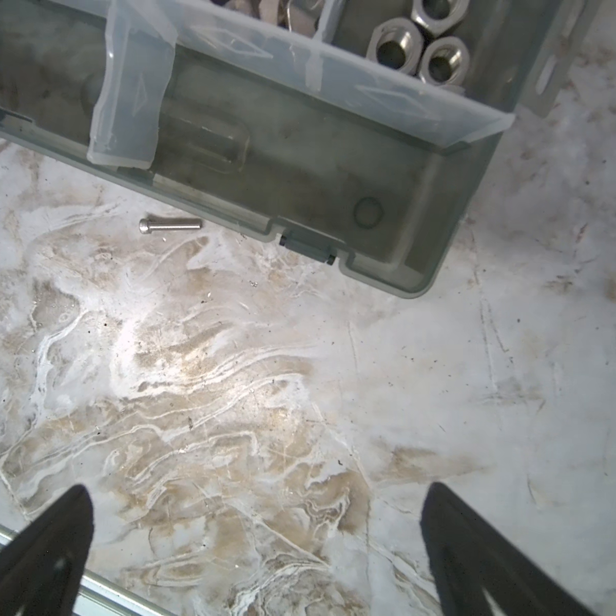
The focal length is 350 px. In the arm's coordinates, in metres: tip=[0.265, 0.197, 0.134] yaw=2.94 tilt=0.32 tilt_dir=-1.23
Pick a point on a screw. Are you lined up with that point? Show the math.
Screw: pixel (151, 225)
Where the gripper would land: (288, 355)
Gap right in the picture ≈ -0.080 m
Gap up in the picture ≈ 0.072 m
Picture right, in the arm's axes = (cos(yaw), sin(yaw)) = (cos(2.94), sin(2.94)) = (-0.980, 0.200)
Picture up, in the arm's axes = (-sin(yaw), cos(yaw)) = (-0.200, -0.980)
Move = gap right · picture right + gap up · picture up = -0.080 · (-0.980, 0.200) + 0.072 · (-0.200, -0.980) = (0.064, -0.087) m
Target = tip + move = (0.265, 0.197) + (0.064, -0.087) = (0.329, 0.110) m
Distance to move = √(0.064² + (-0.087)²) = 0.108 m
Lined up (within 0.02 m)? 0.108 ≥ 0.02, so no
